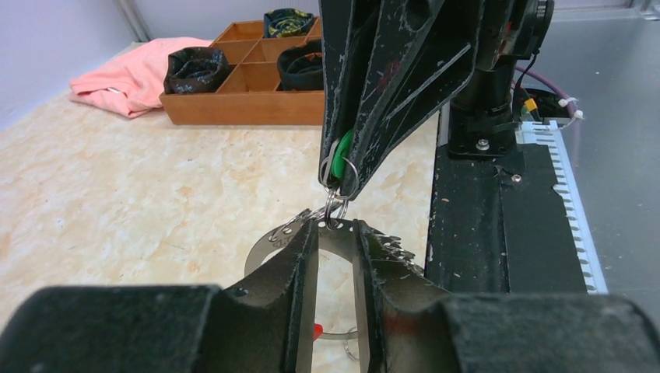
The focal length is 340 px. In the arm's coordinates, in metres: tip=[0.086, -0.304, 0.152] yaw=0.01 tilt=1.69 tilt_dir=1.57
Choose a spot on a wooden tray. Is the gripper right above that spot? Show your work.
Wooden tray: at (246, 102)
Where the gripper would land: (335, 230)
Gap right in the image ≈ -0.134 m
Gap up in the image ≈ 0.301 m
Image right, in the arm's axes = (cos(yaw), sin(yaw)) = (cos(0.01), sin(0.01)) = (1.000, 0.010)
Image up, in the arm's axes = (-sin(yaw), cos(yaw)) = (-0.010, 1.000)
Move = gap right × image right + gap up × image up = -0.134 × (1.000, 0.010) + 0.301 × (-0.010, 1.000) = (-0.137, 0.300) m
Goal = tip + move = (0.086, -0.304) + (-0.137, 0.300) = (-0.051, -0.004) m
Distance to move = √((-0.137)² + 0.300²) = 0.330 m
Lined up (within 0.02 m)? 0.330 ≥ 0.02, so no
